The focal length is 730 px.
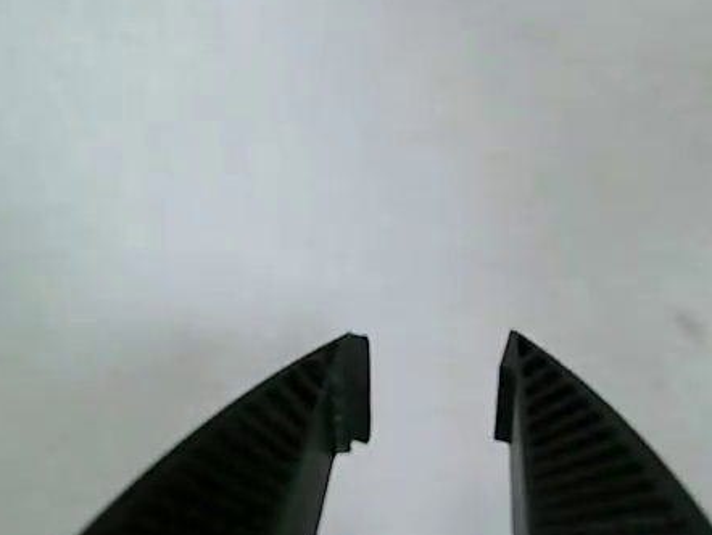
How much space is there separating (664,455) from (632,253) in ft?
0.172

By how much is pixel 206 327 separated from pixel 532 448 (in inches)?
4.85

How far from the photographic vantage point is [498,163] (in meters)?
0.186

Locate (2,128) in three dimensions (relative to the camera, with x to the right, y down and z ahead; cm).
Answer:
(-9.8, -3.9, 21.0)

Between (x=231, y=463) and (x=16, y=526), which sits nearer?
(x=231, y=463)

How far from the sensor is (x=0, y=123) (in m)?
0.210

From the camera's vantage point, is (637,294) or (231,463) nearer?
(231,463)

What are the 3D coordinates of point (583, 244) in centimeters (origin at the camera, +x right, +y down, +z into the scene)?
(5.9, -0.6, 18.4)

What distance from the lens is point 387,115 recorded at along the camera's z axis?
0.191m

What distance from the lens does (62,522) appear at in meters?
0.214

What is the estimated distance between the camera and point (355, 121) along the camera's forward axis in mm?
192

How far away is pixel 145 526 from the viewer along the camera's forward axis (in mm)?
87

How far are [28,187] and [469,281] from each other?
125 millimetres

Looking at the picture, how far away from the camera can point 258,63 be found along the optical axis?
0.643 ft

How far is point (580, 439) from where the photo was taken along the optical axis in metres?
0.099

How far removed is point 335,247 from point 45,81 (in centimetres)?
9.3

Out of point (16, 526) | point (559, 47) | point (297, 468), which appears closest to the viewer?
point (297, 468)

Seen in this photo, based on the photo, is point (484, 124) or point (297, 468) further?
point (484, 124)

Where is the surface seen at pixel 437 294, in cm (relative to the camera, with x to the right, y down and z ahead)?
(2.1, 0.7, 19.1)

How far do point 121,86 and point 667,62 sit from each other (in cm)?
14.4

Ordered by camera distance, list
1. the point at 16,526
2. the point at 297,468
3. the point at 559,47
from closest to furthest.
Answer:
the point at 297,468, the point at 559,47, the point at 16,526

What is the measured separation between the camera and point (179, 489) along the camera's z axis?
94 mm
